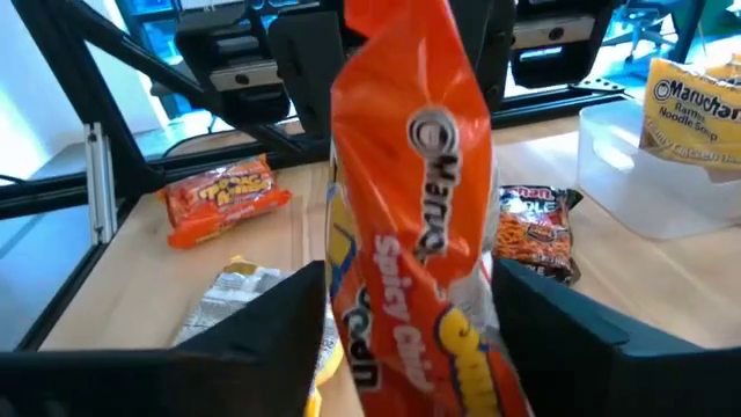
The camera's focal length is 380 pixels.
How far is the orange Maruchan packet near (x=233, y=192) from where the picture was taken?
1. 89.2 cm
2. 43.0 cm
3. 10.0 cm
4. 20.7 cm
2.
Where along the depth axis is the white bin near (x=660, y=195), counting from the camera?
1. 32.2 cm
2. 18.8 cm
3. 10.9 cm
1.
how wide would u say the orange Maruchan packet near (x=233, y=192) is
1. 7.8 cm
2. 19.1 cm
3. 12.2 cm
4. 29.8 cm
3.
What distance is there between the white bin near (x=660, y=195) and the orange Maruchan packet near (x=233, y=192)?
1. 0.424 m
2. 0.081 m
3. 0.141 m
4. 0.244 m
1.
